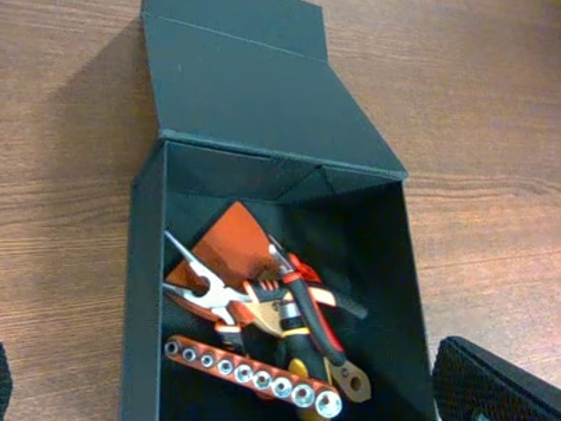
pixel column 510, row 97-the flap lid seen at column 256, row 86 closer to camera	the flap lid seen at column 256, row 86
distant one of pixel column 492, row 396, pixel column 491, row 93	pixel column 491, row 93
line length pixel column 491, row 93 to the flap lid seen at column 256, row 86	39cm
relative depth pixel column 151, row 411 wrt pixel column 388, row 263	-14cm
